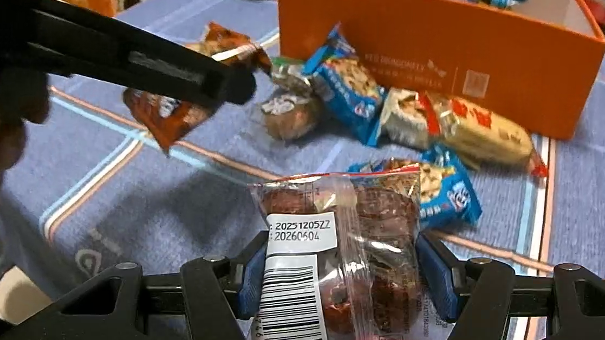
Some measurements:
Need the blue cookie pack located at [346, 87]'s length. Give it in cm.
about 7.6 cm
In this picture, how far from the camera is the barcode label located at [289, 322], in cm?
about 10.6 cm
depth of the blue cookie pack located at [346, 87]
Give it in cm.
about 30.6 cm
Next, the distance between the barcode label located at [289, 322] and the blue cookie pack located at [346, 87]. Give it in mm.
about 222 mm
